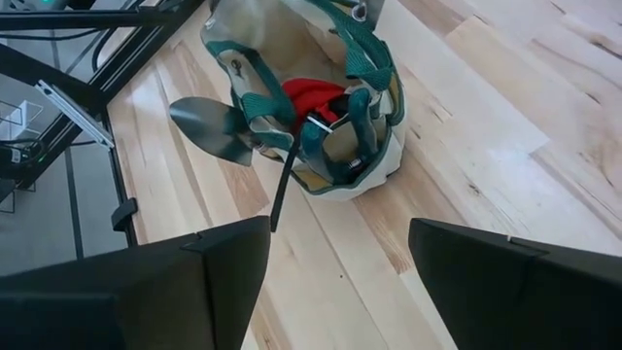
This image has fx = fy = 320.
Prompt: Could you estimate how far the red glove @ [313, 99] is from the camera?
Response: Roughly 11.8 inches

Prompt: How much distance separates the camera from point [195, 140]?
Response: Roughly 8.0 inches

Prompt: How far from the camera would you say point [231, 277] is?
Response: Roughly 3.0 inches

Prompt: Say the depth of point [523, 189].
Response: Roughly 10.5 inches

